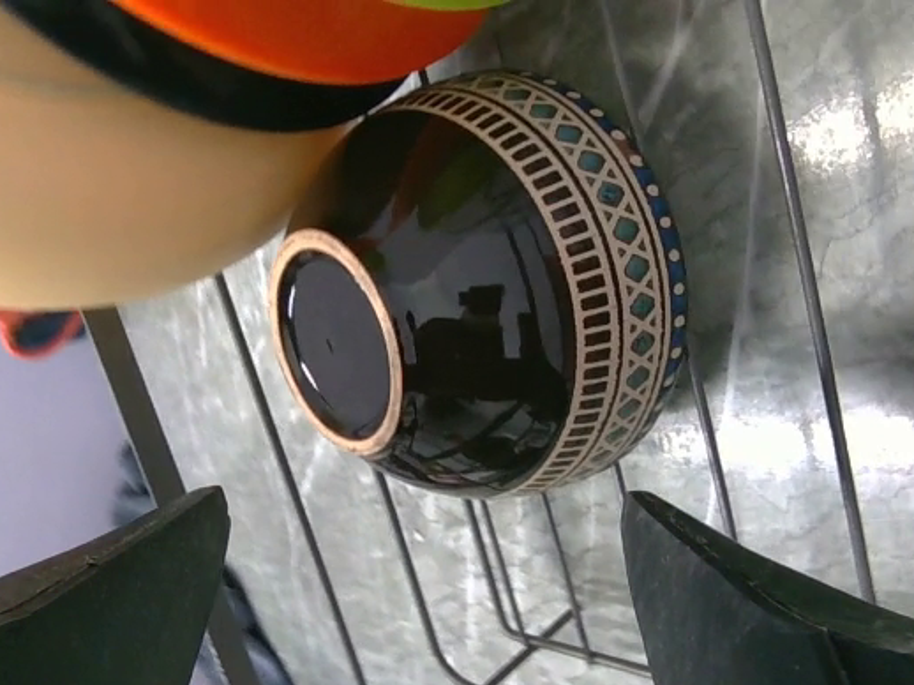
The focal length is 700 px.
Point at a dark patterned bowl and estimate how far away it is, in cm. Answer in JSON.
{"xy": [480, 292], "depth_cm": 13.8}
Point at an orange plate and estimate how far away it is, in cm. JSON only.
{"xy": [339, 43], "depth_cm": 12.5}
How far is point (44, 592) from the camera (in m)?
0.088
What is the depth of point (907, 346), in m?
0.146
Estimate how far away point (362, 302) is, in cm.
14.4
